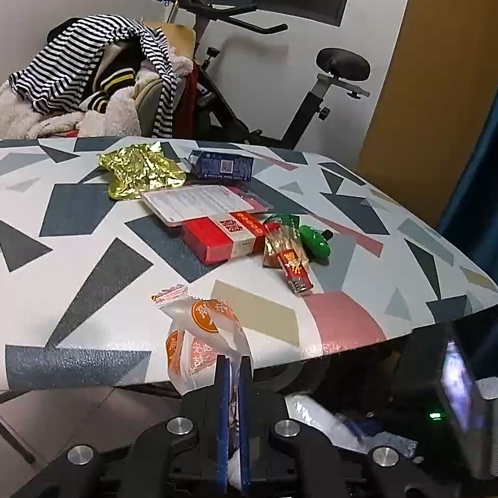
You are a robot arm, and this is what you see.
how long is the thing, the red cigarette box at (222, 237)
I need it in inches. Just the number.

3.5

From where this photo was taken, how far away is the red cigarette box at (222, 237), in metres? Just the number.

0.334

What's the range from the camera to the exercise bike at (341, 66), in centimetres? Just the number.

86.8

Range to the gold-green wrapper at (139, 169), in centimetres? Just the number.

43.7

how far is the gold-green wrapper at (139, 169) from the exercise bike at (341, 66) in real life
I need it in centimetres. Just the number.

88.3

